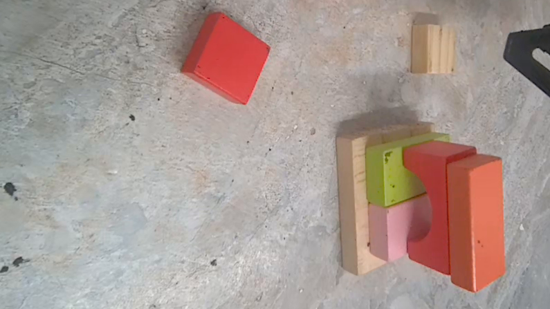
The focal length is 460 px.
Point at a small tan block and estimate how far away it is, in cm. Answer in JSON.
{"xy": [433, 39], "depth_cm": 30.2}
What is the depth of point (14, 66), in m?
0.17
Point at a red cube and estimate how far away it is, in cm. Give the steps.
Pixel: (225, 62)
Opposite edges: (195, 40), (260, 73)
Apparent size = sqrt((260 - 195)^2 + (73 - 40)^2) = 73 px
Real size ≈ 3.3 cm
Distance from the camera = focal length * real size / apparent size = 460 * 3.3 / 73 = 20.8 cm
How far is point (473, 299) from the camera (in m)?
0.37
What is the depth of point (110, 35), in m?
0.19
